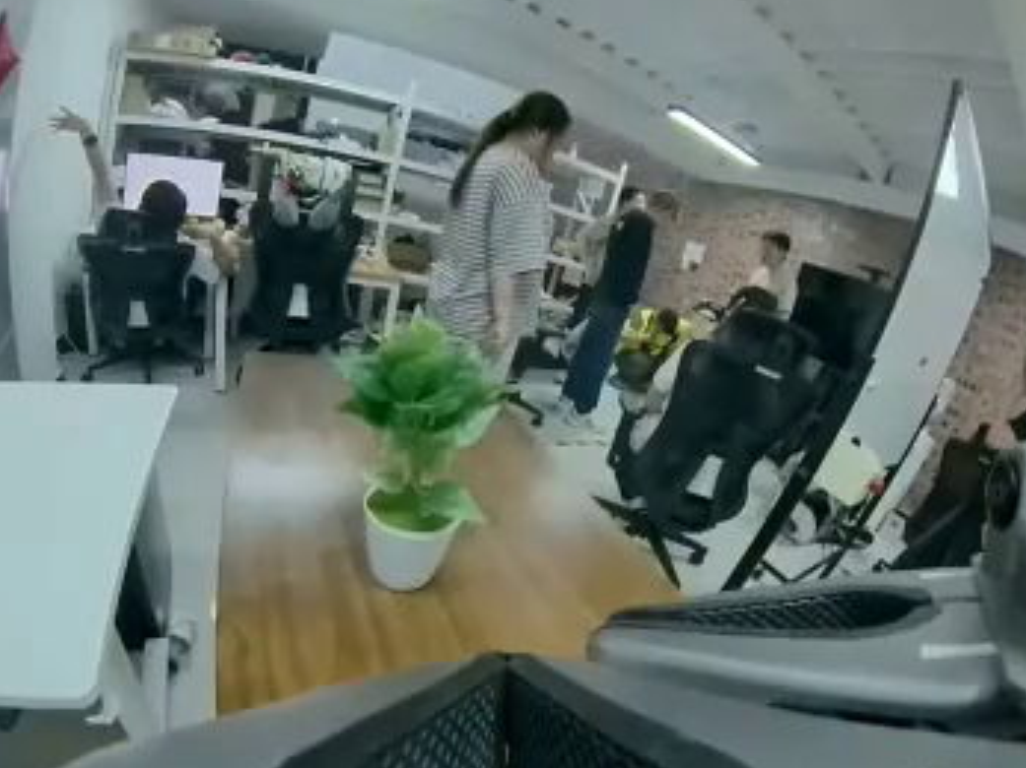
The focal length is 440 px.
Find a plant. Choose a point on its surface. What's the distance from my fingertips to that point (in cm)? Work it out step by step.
Where the fingertips would meet: pixel (537, 649), depth: about 11.0 cm
Plant: pixel (424, 394), depth: about 41.9 cm
Forward = object depth - fingertip depth = 41.9 - 11.0 = 30.9 cm
Right of the fingertips: about -8.7 cm
Down from the fingertips: about -10.2 cm
Straight-line distance = sqrt(forward^2 + right^2 + down^2) = sqrt(30.9^2 + (-8.7)^2 + (-10.2)^2) = 33.7 cm
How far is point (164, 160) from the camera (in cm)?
204.9
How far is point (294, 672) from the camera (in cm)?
36.9
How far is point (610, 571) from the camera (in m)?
0.627
